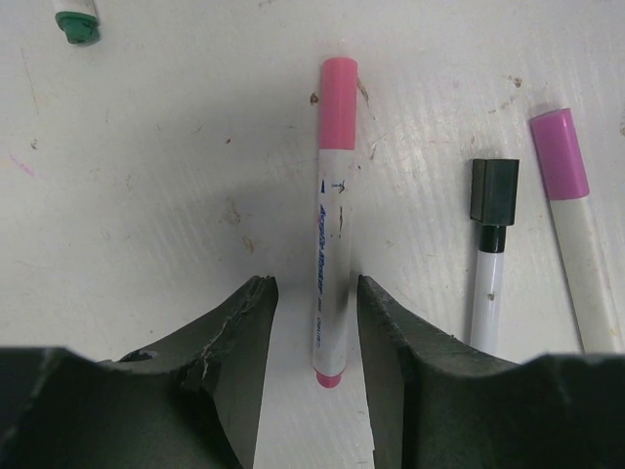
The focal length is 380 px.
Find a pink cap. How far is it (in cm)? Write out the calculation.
Pixel: (557, 144)
Opposite edges: (548, 112), (569, 198)
Apparent span = sqrt((569 - 548)^2 + (198 - 112)^2) = 89 px
True span ≈ 3.1 cm
Distance from the camera = focal length * true span / apparent span = 380 * 3.1 / 89 = 13.2 cm
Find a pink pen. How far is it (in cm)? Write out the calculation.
Pixel: (339, 70)
Opposite edges: (329, 387), (339, 58)
Apparent span = sqrt((339 - 329)^2 + (387 - 58)^2) = 329 px
True span ≈ 12.6 cm
Distance from the camera = focal length * true span / apparent span = 380 * 12.6 / 329 = 14.6 cm
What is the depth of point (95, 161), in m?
0.15
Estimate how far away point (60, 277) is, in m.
0.16
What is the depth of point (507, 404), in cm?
3.8
